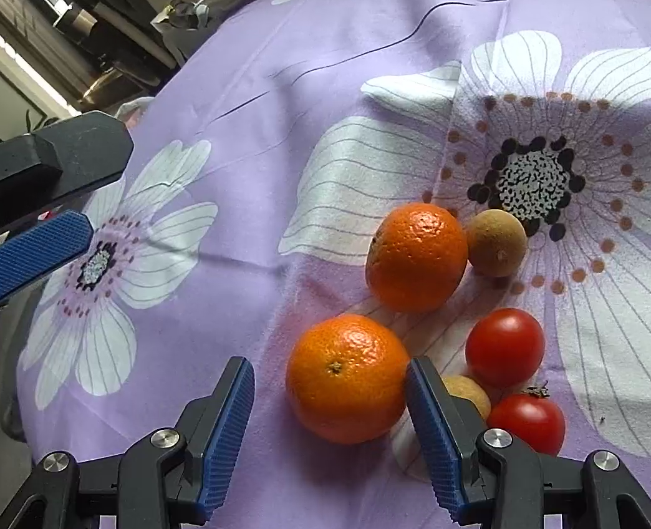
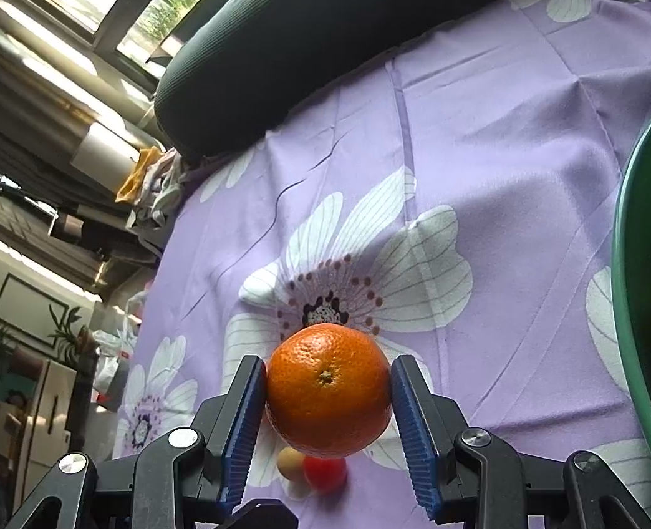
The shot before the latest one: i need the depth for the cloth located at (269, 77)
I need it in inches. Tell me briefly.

Roughly 12.1 inches.

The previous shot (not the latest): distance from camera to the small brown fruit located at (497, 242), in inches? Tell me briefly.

That's 5.3 inches.

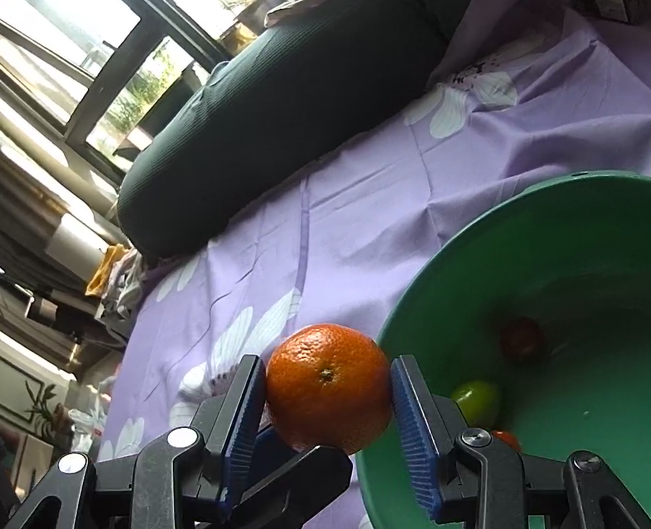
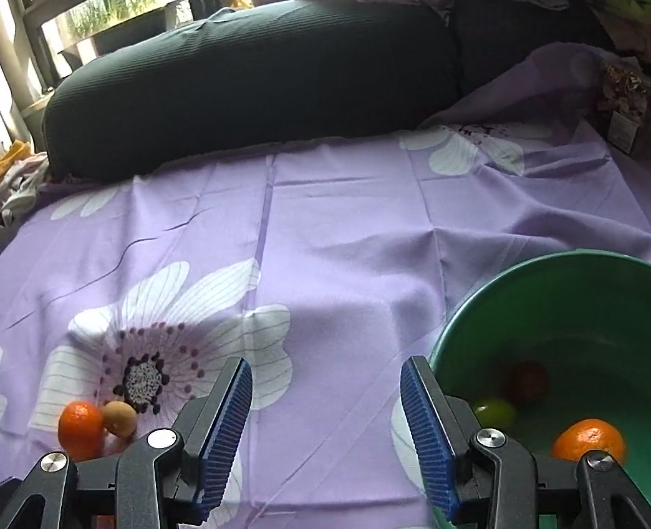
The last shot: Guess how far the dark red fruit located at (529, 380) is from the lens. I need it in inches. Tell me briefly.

I'd estimate 8.0 inches.

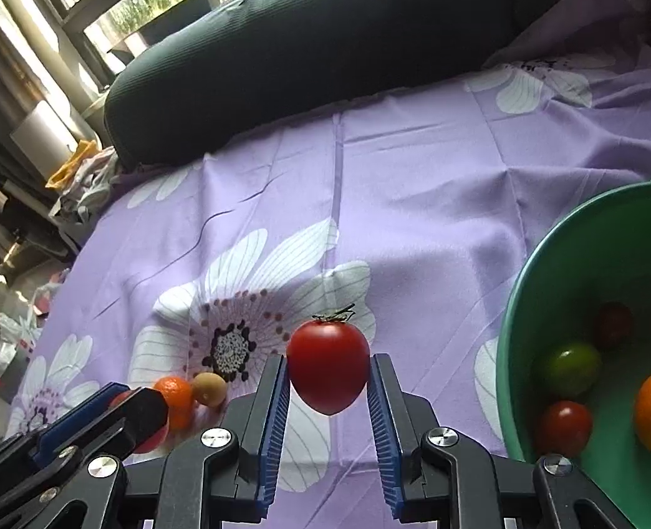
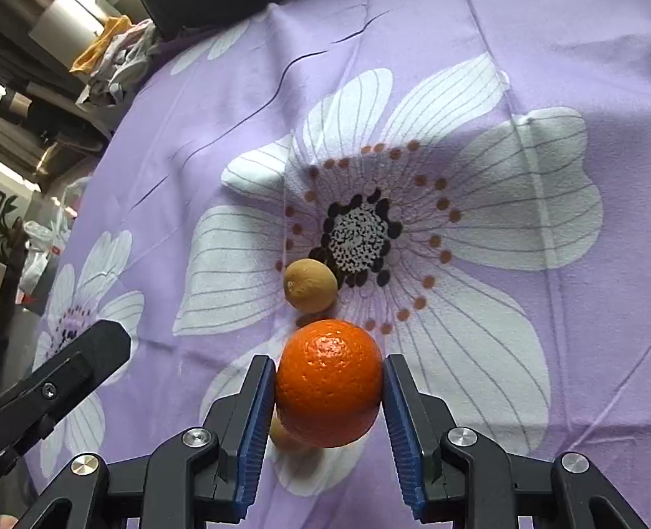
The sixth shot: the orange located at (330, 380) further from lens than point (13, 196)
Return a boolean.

False

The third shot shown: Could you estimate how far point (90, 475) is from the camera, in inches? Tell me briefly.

2.4 inches or so.

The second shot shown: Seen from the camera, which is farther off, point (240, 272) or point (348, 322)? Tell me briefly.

Point (240, 272) is deeper.

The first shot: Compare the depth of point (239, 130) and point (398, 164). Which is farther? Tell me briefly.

Point (239, 130) is deeper.

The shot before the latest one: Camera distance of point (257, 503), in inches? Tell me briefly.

It's 2.5 inches away.

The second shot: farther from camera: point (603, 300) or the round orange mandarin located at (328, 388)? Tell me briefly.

Point (603, 300), by depth.

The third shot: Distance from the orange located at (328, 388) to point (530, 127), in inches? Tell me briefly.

Close to 12.2 inches.

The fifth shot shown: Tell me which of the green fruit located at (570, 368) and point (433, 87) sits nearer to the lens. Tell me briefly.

Pretty sure it's the green fruit located at (570, 368).

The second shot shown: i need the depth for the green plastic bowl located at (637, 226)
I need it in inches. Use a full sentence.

The green plastic bowl located at (637, 226) sits about 4.4 inches away.

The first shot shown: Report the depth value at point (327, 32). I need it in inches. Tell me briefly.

It's 12.3 inches away.

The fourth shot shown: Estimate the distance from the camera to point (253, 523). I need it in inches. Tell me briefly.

That's 7.1 inches.

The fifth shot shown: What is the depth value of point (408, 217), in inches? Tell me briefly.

It's roughly 12.6 inches from the lens.

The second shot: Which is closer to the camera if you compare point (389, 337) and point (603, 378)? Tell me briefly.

Point (603, 378) is closest.

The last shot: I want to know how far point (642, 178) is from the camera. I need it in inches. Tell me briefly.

Somewhere near 4.7 inches.

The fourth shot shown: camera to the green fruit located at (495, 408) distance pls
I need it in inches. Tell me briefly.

Approximately 7.4 inches.

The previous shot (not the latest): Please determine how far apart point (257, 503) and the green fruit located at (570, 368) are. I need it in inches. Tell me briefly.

Close to 6.8 inches.

